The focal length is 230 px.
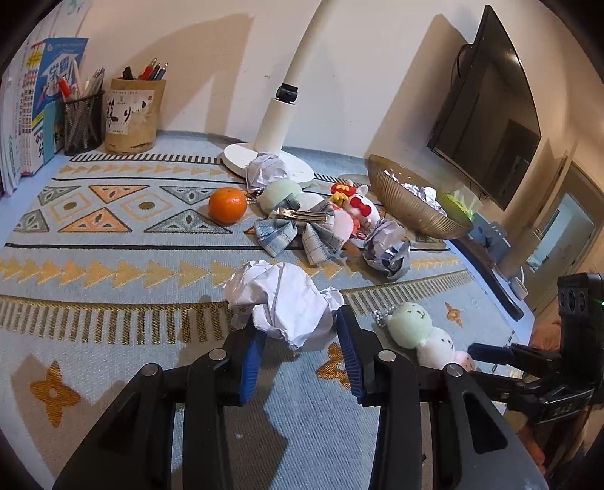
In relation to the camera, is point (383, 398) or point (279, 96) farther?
point (279, 96)

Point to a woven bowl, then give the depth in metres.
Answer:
(411, 210), 0.347 metres

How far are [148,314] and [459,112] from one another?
0.689m

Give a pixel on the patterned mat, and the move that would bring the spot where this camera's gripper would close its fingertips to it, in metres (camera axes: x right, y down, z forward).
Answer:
(113, 286), offset (-0.136, -0.010, -0.003)

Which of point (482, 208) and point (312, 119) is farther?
point (482, 208)

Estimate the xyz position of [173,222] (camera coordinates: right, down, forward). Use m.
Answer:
(-0.122, -0.028, 0.200)

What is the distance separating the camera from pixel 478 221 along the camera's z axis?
2.001 feet

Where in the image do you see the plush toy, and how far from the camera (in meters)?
(411, 326), 0.170 meters

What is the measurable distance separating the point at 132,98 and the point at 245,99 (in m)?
0.212

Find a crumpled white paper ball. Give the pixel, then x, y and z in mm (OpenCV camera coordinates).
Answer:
(286, 305), at (-6, 25, 107)

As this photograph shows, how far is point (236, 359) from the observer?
0.077m

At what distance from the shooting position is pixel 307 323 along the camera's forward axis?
0.108 metres

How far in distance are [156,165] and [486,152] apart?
0.883 m

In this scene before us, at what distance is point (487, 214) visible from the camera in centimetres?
106.4

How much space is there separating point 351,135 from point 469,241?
1.326 ft

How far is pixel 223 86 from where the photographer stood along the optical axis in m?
0.324

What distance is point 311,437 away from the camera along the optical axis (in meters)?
0.106

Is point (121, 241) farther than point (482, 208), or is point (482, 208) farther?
point (482, 208)

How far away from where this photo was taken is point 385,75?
391mm

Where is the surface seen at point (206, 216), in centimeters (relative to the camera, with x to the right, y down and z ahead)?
(-9.6, -3.7, 22.6)

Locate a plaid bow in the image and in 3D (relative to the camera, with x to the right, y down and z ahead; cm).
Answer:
(320,241), at (2.0, -1.0, 22.0)

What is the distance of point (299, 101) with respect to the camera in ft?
1.298
